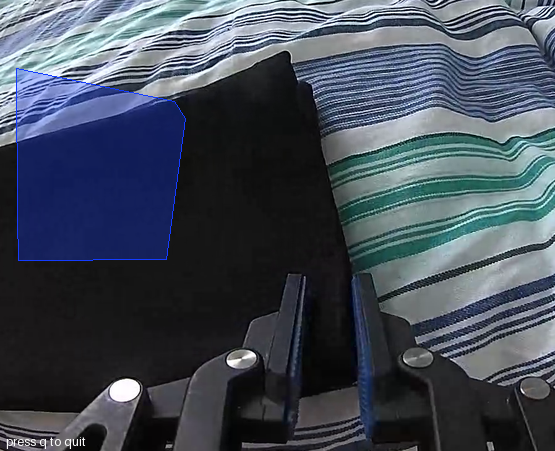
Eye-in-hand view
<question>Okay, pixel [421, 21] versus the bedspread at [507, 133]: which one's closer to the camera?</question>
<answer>bedspread at [507, 133]</answer>
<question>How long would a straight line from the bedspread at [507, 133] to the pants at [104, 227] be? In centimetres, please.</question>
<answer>18.4</answer>
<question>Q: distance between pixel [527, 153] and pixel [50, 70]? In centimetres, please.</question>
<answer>31.7</answer>
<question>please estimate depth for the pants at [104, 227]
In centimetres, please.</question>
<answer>14.7</answer>
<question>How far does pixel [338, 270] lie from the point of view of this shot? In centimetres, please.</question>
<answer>12.8</answer>
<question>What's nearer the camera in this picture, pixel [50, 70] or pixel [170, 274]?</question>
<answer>pixel [170, 274]</answer>
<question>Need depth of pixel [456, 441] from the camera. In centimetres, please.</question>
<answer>5.3</answer>
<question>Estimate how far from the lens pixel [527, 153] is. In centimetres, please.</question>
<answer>14.6</answer>
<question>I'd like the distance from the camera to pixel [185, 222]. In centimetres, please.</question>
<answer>14.0</answer>
